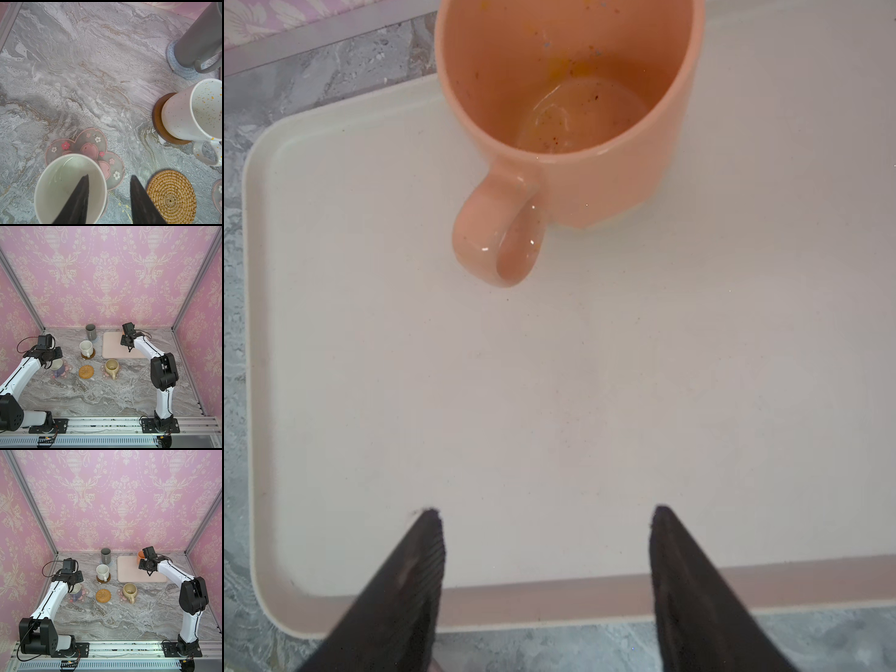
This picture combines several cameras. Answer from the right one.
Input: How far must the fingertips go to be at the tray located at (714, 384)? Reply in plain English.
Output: Distance from the fingertips to the tray located at (714, 384): 133 millimeters.
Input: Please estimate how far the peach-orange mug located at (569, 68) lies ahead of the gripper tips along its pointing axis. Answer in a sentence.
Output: Depth-wise, along the approach, the peach-orange mug located at (569, 68) lies in front of the fingers by 173 millimeters.
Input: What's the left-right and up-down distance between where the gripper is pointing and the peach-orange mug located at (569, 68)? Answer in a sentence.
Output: For the TCP to aim directly at the peach-orange mug located at (569, 68), the required in-plane correction is 16 millimeters right and 91 millimeters up.
